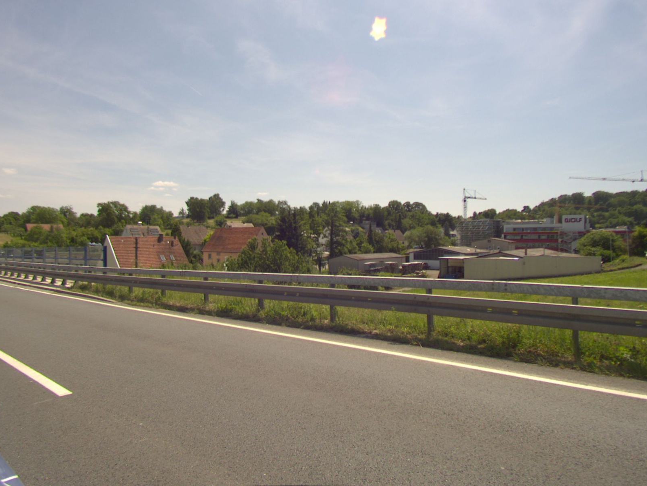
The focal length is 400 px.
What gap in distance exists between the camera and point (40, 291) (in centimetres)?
1518

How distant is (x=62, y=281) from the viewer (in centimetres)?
1836

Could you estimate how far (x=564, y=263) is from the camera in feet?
226

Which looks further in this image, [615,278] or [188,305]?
[615,278]

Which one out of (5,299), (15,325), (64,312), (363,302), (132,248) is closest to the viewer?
(363,302)

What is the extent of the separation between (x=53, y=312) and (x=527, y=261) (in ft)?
245

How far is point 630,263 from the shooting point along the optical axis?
2575 inches

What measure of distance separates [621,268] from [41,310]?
7461 cm

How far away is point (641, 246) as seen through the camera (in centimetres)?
7375

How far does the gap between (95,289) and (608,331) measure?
47.0ft

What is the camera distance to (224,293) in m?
9.37

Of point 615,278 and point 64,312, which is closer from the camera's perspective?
point 64,312

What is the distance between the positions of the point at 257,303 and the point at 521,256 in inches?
3184

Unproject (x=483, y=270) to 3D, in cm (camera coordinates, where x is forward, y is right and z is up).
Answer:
(7576, 2892, -480)

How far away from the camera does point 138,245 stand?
72381 millimetres

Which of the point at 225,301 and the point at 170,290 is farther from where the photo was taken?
the point at 170,290

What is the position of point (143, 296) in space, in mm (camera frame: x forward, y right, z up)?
(11811, -5434, -1560)

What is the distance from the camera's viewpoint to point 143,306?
10.7 metres

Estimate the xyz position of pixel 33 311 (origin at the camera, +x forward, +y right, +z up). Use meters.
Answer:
(10.01, -7.53, -1.73)

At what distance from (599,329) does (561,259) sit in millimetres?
73082

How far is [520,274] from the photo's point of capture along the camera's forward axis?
7231 cm

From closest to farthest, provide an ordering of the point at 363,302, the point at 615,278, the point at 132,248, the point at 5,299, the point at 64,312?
1. the point at 363,302
2. the point at 64,312
3. the point at 5,299
4. the point at 615,278
5. the point at 132,248

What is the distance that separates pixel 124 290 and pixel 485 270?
72.2 metres
